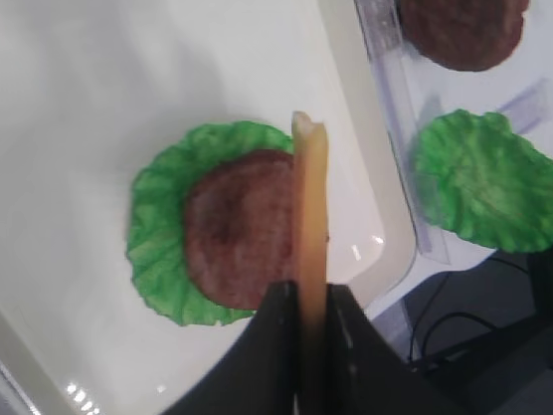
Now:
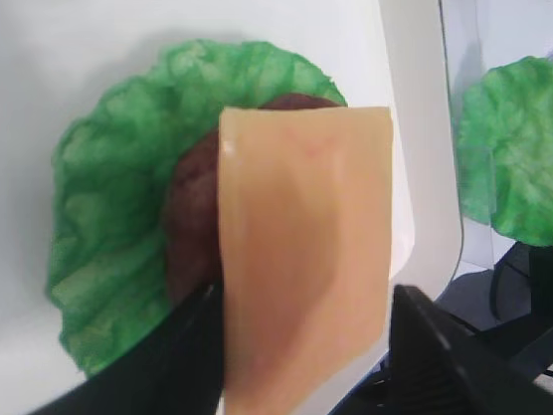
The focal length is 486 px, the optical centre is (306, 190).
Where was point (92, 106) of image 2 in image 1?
[150, 161]
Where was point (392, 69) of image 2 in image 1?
[353, 122]
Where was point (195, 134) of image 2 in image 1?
[203, 172]
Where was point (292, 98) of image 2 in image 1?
[259, 154]
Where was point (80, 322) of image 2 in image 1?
[144, 271]
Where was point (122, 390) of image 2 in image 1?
on the gripper
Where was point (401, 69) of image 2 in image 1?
[358, 122]
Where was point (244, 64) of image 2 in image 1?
[233, 134]
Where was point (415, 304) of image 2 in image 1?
on the gripper
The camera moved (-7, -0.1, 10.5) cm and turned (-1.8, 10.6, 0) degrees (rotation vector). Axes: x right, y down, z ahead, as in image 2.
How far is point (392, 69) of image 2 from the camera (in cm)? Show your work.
Match in image 1: (353, 122)
Lens distortion: small
Corrected for the turn = (353, 122) rotated by (1.8, -10.6, 0) degrees = (263, 106)
Shift in x = 263 - 392 = -129 px
Pixels from centre = 263 - 306 = -43 px
Depth = (focal length * move right - pixels from centre * move ahead) / shift = (486 * (-7) - (-43) * 10.5) / (-129) = (-3402 - (-451.5)) / (-129) = -2950.5 / (-129) = 22.9 cm
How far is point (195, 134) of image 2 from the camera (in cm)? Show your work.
Match in image 1: (203, 172)
Lens distortion: small
Corrected for the turn = (203, 172) rotated by (1.8, -10.6, 0) degrees = (104, 155)
Shift in x = 104 - 195 = -91 px
Pixels from centre = 104 - 306 = -202 px
Depth = (focal length * move right - pixels from centre * move ahead) / shift = (486 * (-7) - (-202) * 10.5) / (-91) = (-3402 - (-2121)) / (-91) = -1281 / (-91) = 14.1 cm
